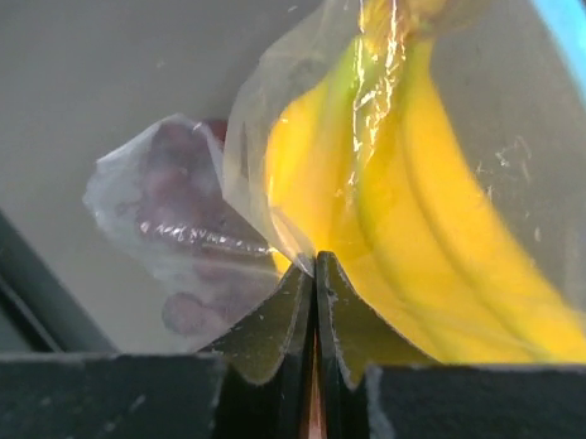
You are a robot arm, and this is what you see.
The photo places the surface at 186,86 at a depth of 31.6 cm.
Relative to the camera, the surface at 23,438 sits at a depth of 3.3 cm.
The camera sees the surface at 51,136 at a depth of 33.8 cm.
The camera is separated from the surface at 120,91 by 32.8 cm.
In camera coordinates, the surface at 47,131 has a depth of 33.9 cm.
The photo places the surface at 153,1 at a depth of 33.0 cm.
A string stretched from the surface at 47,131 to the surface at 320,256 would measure 27.3 cm.
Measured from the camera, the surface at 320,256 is 13.9 cm away.
